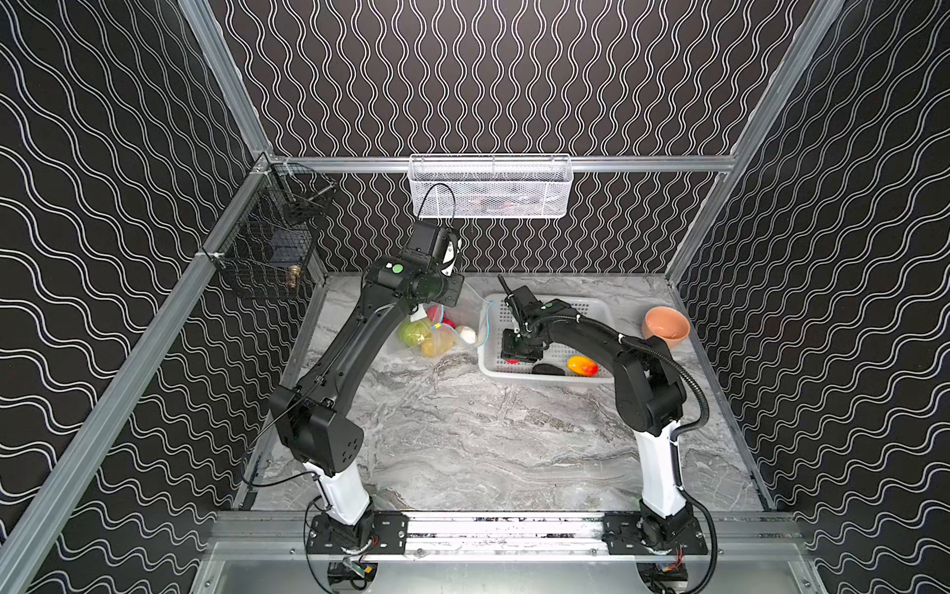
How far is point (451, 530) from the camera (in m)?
0.771
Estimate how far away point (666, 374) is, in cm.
57.5
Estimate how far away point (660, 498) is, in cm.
63.5
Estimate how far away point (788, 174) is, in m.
0.800
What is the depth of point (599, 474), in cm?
84.2
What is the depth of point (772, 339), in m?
0.827
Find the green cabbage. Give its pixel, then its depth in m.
(410, 333), 0.996 m
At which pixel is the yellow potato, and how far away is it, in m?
(440, 337), 0.786 m
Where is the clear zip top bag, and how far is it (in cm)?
(450, 326), 81.6 cm
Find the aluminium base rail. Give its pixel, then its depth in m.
(756, 536), 0.772 m
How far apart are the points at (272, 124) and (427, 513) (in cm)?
96.9
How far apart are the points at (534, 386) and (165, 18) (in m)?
1.046
